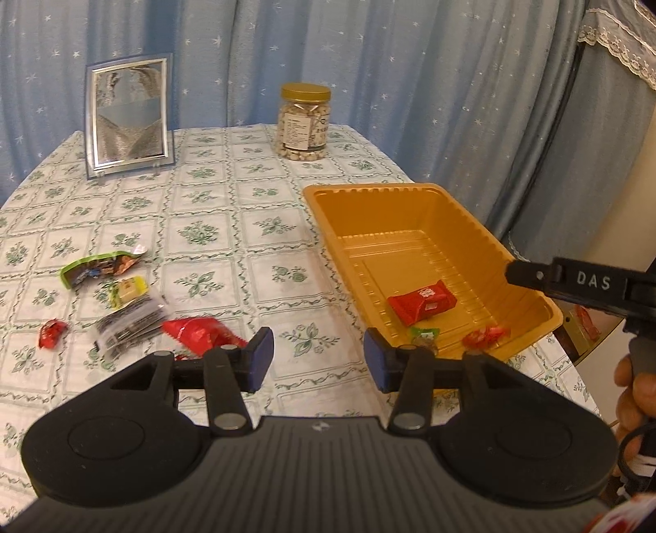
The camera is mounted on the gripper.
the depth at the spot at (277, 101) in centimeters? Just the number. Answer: 76.1
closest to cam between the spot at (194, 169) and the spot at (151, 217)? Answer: spot at (151, 217)
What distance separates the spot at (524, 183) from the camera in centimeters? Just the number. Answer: 108.1
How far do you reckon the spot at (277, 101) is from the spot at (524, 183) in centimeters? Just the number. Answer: 105.8
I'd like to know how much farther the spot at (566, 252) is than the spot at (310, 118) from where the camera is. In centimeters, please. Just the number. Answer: 48.8
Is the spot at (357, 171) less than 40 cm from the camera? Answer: No.
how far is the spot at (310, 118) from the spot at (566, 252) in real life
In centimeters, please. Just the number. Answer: 120.2
